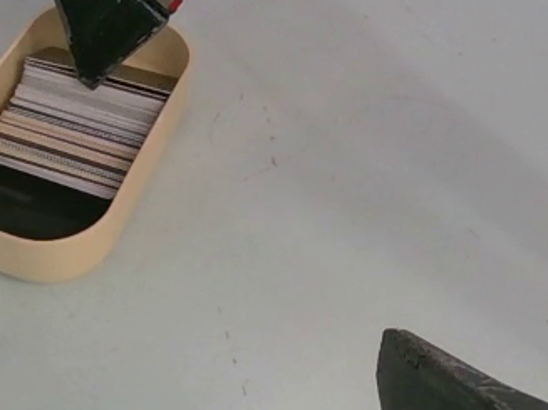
What's the range from the camera to the spot at column 369, row 164 (millimeters)?
468
In this picture, how far from the camera is the spot at column 530, row 325 (millimeters)?
412
How far away does the spot at column 491, row 67 sit from the point where this was shot (millimeters)?
557
What is the direct line distance between the spot at column 369, row 164 and the spot at column 67, row 117 (millimeters)?
189
The spot at column 186, row 302 is how far from the camera (millimeters)?
374
Of the spot at column 347, row 149 and the spot at column 67, row 117, which is a longer way from the camera?
spot at column 347, row 149
How far from the spot at column 491, row 67 is the spot at column 530, row 325 (millimeters)?
220
